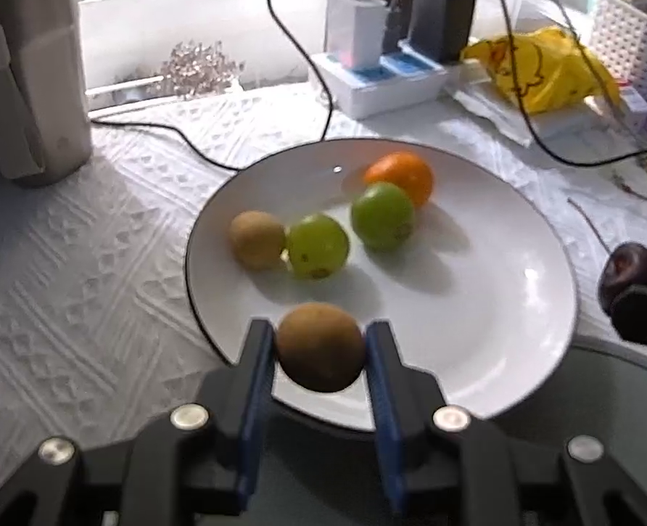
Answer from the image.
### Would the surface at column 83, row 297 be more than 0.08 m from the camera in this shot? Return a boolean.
true

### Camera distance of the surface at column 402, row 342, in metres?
0.187 m

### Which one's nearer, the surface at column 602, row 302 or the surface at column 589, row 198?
the surface at column 602, row 302

